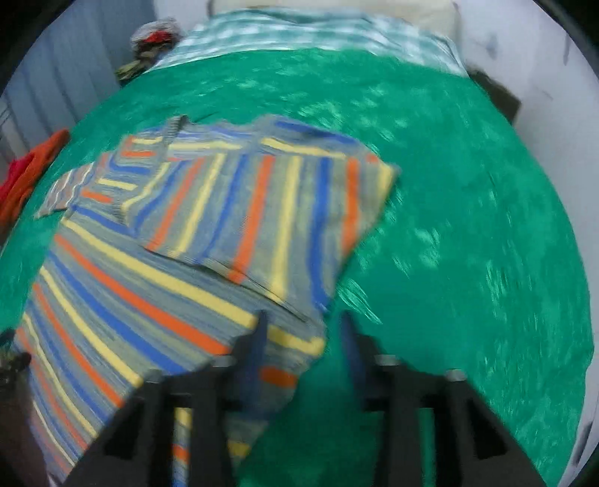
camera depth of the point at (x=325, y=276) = 14.5 cm
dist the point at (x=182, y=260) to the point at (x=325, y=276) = 10.6 cm
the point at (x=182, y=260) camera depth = 15.7 cm
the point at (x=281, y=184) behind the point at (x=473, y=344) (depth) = 7.9 cm
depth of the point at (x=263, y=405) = 11.0 cm
